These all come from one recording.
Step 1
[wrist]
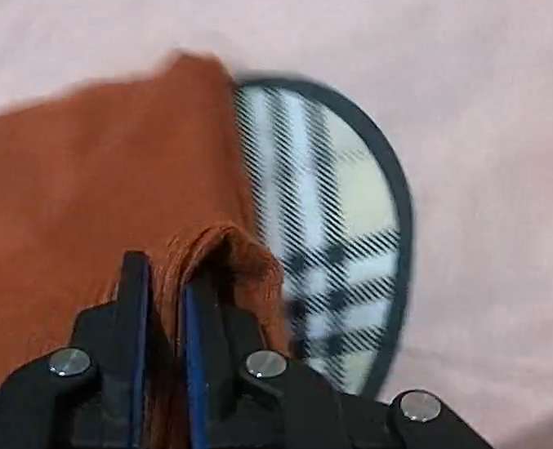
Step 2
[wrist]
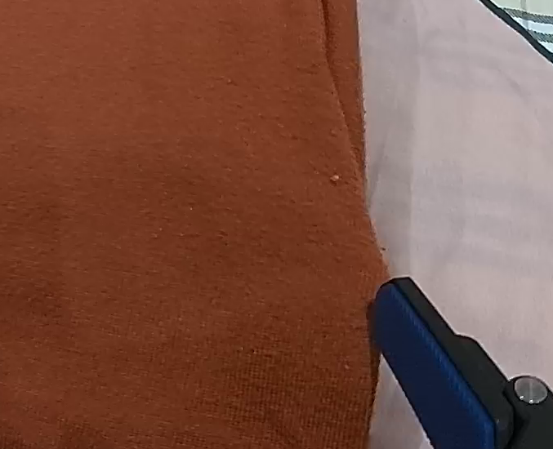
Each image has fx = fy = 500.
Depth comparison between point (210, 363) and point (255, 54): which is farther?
That's point (255, 54).

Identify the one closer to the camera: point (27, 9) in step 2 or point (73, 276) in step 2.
Point (73, 276) in step 2 sits closer.

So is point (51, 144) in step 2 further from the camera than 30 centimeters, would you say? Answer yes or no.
no

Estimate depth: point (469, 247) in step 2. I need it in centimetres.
Approximately 16.9 centimeters.

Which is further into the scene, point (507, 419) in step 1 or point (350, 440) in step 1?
Point (507, 419) in step 1, it's more distant.

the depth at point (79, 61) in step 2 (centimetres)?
The depth is 16.1 centimeters.

